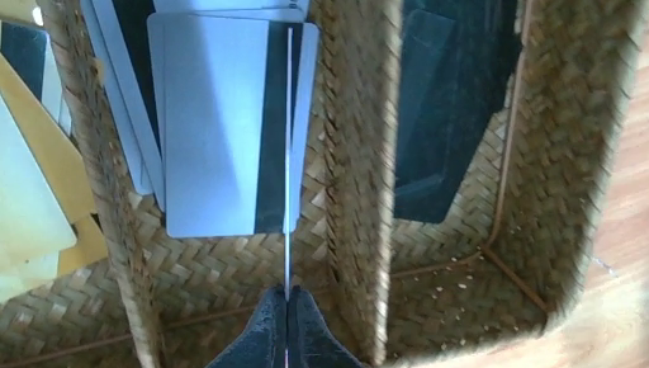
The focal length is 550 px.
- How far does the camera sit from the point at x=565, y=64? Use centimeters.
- 20.9 cm.
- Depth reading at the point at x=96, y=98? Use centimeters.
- 17.5 cm.
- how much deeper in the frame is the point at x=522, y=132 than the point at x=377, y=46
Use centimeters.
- 8.2 cm.
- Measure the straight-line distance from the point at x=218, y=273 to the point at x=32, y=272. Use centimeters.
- 7.5 cm.
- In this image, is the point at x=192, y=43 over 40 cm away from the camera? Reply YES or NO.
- NO.
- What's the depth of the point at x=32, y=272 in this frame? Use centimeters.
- 19.8 cm.
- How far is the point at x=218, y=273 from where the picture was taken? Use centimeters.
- 23.7 cm.
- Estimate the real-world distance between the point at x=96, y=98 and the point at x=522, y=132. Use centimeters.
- 17.1 cm.
